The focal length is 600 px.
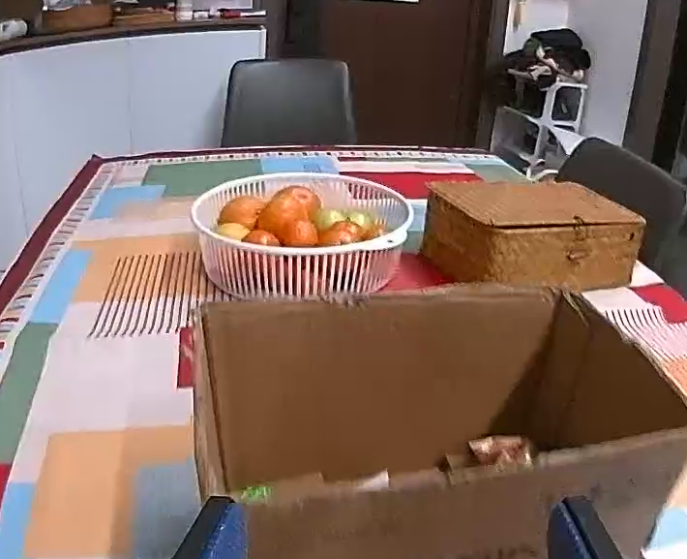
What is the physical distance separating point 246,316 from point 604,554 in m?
0.264

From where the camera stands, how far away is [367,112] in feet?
8.390

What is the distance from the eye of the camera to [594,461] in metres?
0.226

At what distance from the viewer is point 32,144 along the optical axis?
6.101 ft

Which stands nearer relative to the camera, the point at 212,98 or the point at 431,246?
the point at 431,246

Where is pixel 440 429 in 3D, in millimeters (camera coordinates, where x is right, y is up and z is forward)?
(66, -103, 395)

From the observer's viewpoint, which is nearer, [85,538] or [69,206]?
[85,538]

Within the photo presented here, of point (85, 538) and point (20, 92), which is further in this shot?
point (20, 92)

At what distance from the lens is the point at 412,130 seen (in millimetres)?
2628

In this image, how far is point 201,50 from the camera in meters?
1.859

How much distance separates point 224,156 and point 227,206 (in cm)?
48.8

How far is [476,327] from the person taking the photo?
14.24 inches

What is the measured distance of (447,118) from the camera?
262.4 centimetres

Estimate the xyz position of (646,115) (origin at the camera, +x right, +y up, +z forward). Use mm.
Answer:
(1052, 611, 1862)

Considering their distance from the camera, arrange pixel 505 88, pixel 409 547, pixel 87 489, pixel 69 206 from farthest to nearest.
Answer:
pixel 505 88, pixel 69 206, pixel 87 489, pixel 409 547

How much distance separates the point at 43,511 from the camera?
36.3cm

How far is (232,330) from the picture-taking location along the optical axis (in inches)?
12.93

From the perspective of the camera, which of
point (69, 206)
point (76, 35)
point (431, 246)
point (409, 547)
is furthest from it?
point (76, 35)

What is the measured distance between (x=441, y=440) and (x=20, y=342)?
427mm

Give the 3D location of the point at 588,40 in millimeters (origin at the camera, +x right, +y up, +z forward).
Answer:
(963, 1002, 2139)

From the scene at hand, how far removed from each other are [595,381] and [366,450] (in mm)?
158

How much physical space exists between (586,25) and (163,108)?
1.666 metres

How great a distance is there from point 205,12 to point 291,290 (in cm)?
177.3
